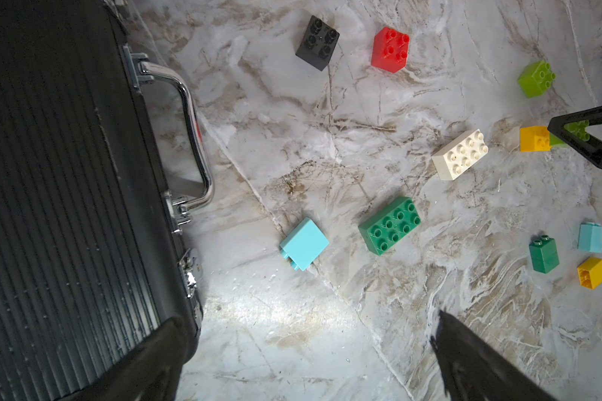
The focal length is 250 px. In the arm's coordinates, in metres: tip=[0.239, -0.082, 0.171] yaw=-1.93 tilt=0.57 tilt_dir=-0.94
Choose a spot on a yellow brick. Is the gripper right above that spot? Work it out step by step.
Yellow brick: pixel (533, 135)
Going straight down, the gripper lands at: (255, 239)
Gap right in the picture ~ 0.368 m
Gap up in the picture ~ 0.112 m
Picture right, in the arm's axes = (cos(yaw), sin(yaw)) = (cos(-1.93), sin(-1.93)) = (-0.352, -0.936)
Picture up, in the arm's axes = (-sin(yaw), cos(yaw)) = (0.936, -0.352)
Move = gap right * picture right + gap up * picture up = 0.368 * (-0.352, -0.936) + 0.112 * (0.936, -0.352) = (-0.025, -0.384) m
Goal = tip + move = (0.239, -0.082) + (-0.025, -0.384) = (0.214, -0.466) m
Length of the move = sqrt((-0.025)**2 + (-0.384)**2) = 0.385 m
Lined up (within 0.02 m)? 0.385 >= 0.02, so no
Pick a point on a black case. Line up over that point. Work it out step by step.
Black case: pixel (67, 250)
Going straight down, the gripper lands at: (255, 239)
Gap right in the picture ~ -0.119 m
Gap up in the picture ~ 0.014 m, ignoring height (the point only appears below the landing spot because of the viewpoint)
Picture right, in the arm's axes = (cos(yaw), sin(yaw)) = (cos(-1.93), sin(-1.93)) = (-0.352, -0.936)
Picture up, in the arm's axes = (-sin(yaw), cos(yaw)) = (0.936, -0.352)
Move = gap right * picture right + gap up * picture up = -0.119 * (-0.352, -0.936) + 0.014 * (0.936, -0.352) = (0.055, 0.106) m
Goal = tip + move = (0.239, -0.082) + (0.055, 0.106) = (0.294, 0.024) m
Length of the move = sqrt(0.055**2 + 0.106**2) = 0.119 m
Lined up already (within 0.02 m)? 0.119 >= 0.02, so no
